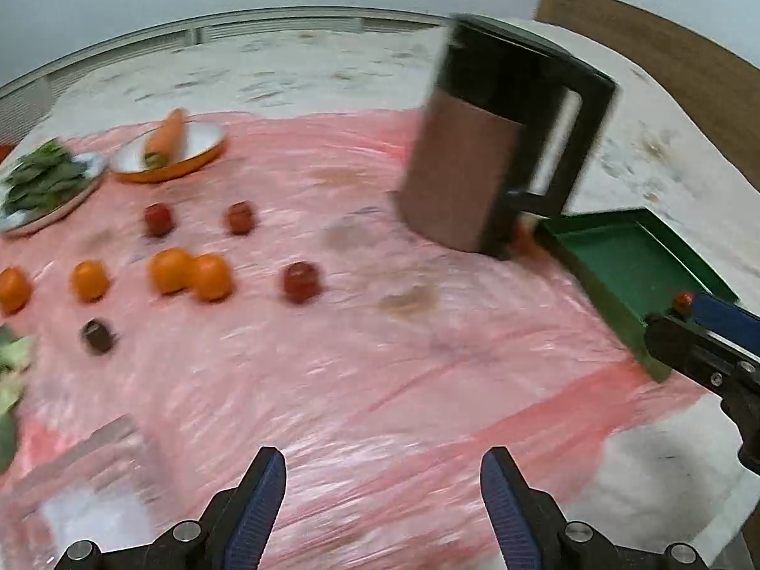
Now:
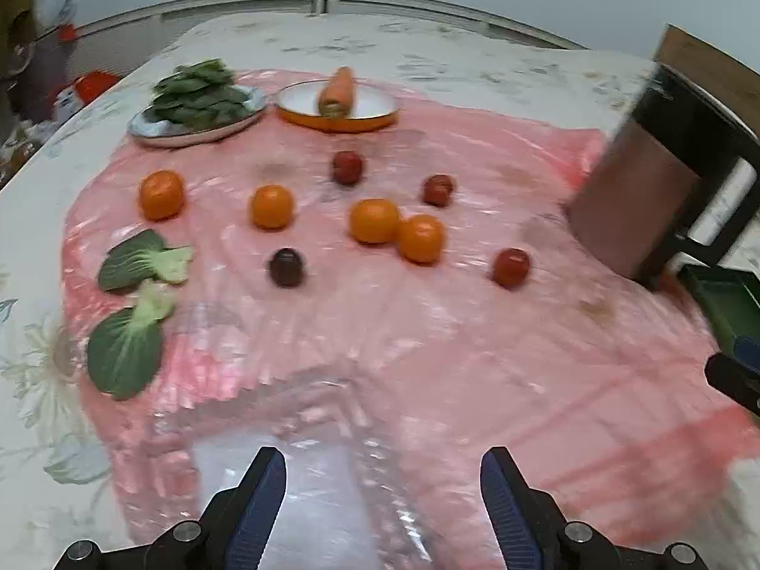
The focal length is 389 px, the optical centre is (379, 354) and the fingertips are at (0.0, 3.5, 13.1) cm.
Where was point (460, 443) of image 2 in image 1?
[226, 477]
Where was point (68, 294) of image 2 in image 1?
out of view
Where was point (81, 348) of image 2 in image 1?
out of view
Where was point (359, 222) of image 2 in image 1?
[154, 277]
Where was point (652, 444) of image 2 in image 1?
[471, 441]
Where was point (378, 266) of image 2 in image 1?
[173, 315]
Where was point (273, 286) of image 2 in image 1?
[90, 355]
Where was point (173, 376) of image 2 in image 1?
[26, 449]
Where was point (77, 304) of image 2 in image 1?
out of view
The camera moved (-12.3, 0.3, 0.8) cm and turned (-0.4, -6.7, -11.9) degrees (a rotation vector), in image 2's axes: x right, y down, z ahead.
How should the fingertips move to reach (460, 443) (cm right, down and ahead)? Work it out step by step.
Match in image 1: (226, 477)
Lens distortion: too large to triangulate
Depth by eye: about 21.7 cm
Right of the camera: about 4.7 cm
Down from the camera: about 5.1 cm
Offset = (right, down, depth) - fingertips = (4.7, 5.1, 21.7) - (0.0, 3.5, 13.1) = (4.7, 1.6, 8.6) cm
Between the fingers? no
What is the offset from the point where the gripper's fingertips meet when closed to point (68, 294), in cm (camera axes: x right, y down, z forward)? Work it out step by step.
Match in image 1: out of view, so can't triangulate
Depth by eye: about 22.3 cm
Right of the camera: about -23.7 cm
Down from the camera: about -4.6 cm
Offset = (right, down, depth) - fingertips = (-23.7, -4.6, 22.3) - (0.0, 3.5, 13.1) = (-23.7, -8.1, 9.2) cm
Between the fingers? no
